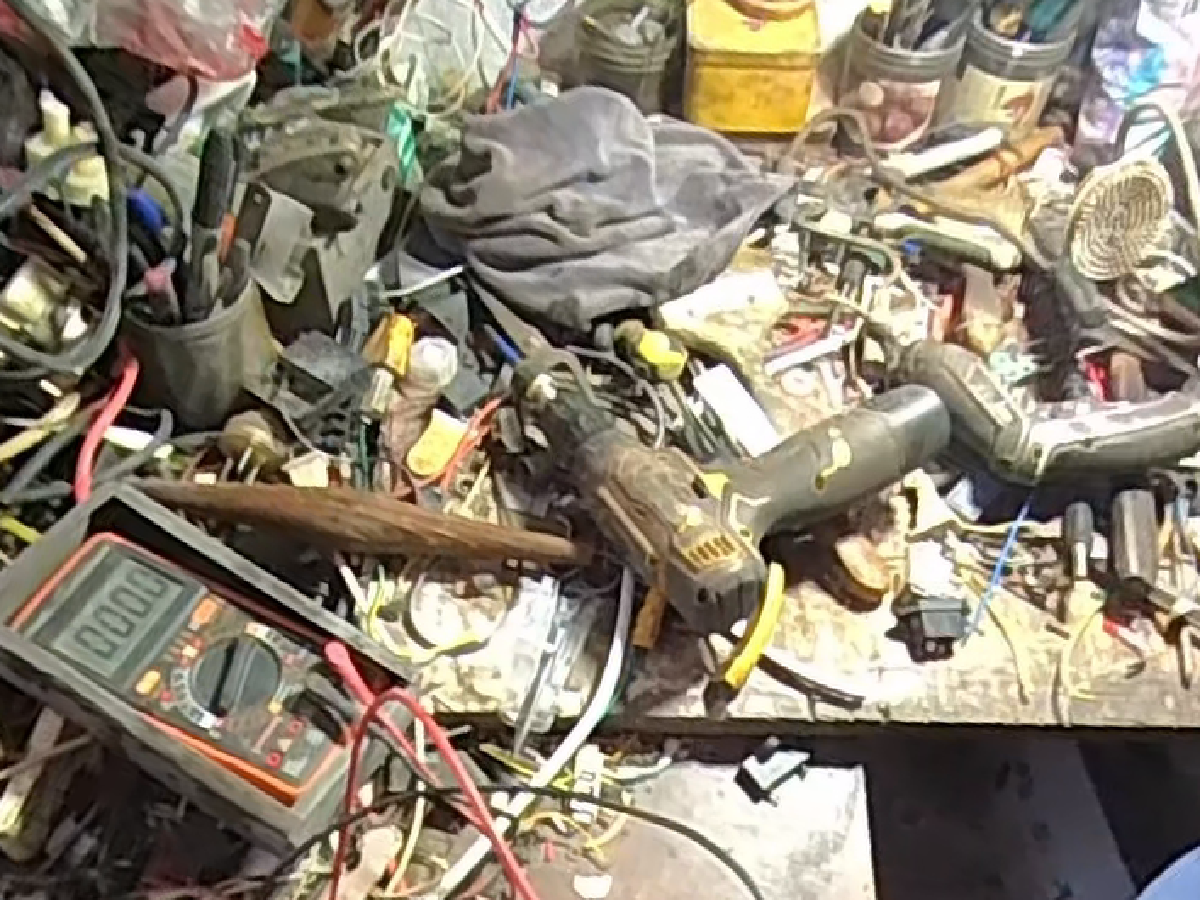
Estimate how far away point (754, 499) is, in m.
0.625
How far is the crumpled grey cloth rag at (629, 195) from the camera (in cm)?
74.8
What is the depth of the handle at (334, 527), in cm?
65.0
